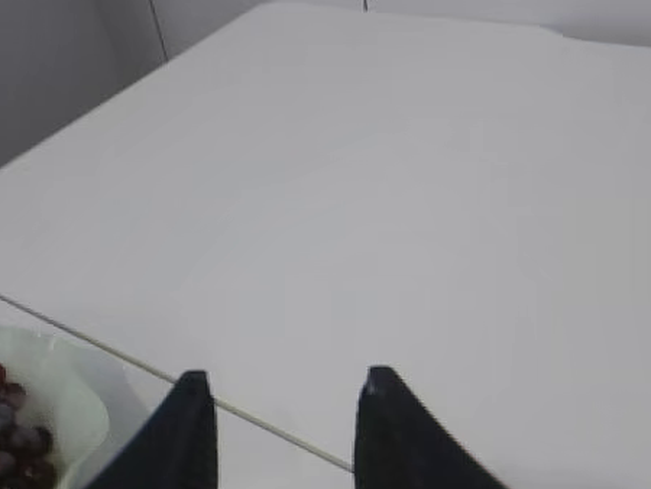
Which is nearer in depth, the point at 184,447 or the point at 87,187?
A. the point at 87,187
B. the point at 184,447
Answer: B
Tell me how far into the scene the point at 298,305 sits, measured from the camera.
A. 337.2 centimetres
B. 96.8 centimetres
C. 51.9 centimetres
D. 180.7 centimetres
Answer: C
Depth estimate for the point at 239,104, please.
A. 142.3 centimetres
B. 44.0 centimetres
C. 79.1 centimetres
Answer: C
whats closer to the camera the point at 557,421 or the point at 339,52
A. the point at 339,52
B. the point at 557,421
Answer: B
